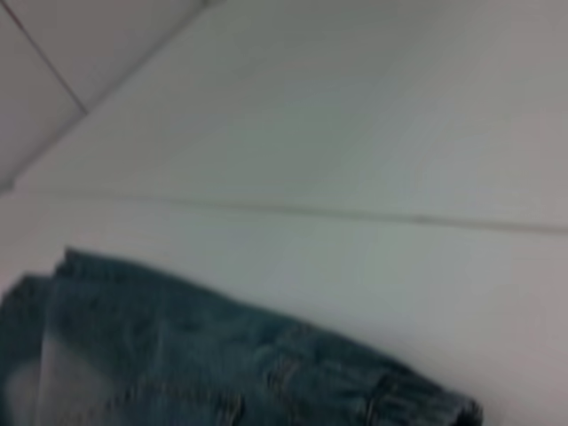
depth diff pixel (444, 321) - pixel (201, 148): -13 in.
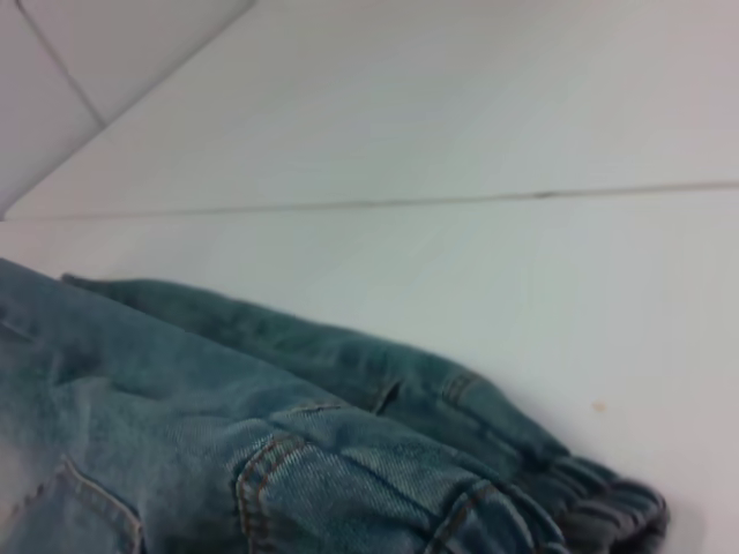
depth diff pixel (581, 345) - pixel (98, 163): -23 in.
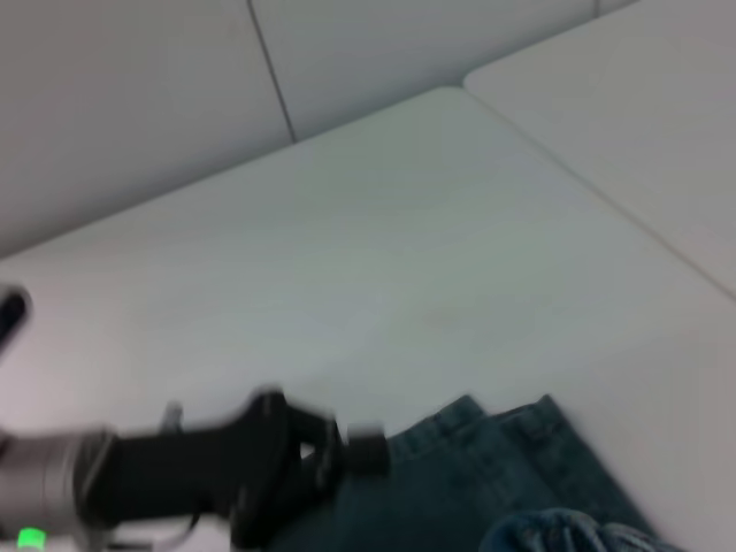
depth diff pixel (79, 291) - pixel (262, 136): -5 in.
